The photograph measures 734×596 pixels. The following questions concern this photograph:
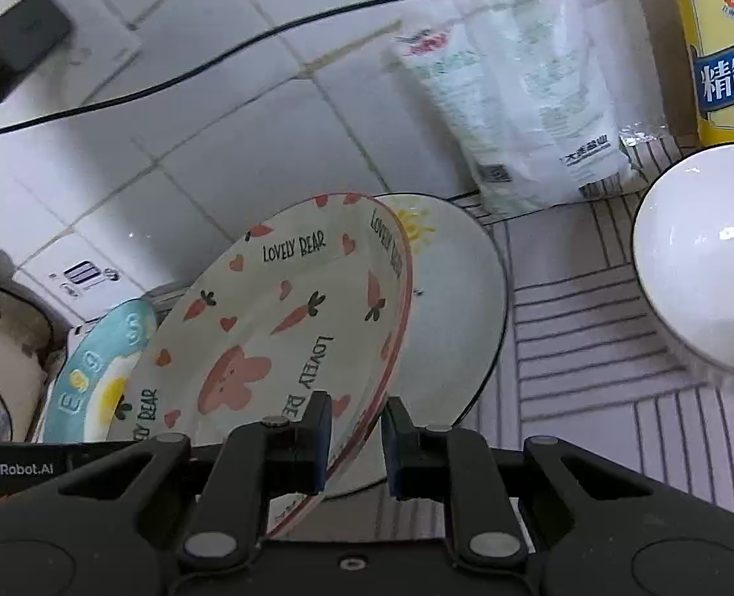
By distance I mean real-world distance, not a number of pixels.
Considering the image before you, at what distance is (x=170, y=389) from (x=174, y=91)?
20.7 centimetres

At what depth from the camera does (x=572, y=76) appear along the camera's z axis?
0.208m

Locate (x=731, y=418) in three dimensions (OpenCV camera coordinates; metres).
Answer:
(0.161, 0.053, 0.161)

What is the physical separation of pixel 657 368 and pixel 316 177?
0.863 feet

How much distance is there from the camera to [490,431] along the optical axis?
223 mm

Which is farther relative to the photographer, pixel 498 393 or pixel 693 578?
pixel 498 393

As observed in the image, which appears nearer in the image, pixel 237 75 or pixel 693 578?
pixel 693 578

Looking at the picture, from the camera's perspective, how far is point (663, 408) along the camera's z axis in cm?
18.2

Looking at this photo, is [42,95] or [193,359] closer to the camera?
[193,359]

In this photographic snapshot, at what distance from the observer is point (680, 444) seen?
16.9 centimetres

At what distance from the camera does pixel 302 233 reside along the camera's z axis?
21.7cm

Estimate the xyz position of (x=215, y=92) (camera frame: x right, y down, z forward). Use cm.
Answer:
(-10.1, -13.9, 29.2)

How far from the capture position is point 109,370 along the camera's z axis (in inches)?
17.57

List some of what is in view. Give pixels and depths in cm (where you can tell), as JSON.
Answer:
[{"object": "white bag", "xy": [518, 90], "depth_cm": 21.9}, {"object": "sun drawing", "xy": [415, 226]}, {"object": "plate", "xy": [268, 342]}]

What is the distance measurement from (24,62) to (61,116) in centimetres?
11.3

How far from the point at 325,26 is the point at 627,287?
22.4cm

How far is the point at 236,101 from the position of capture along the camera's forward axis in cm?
29.8

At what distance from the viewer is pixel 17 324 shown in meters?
0.534
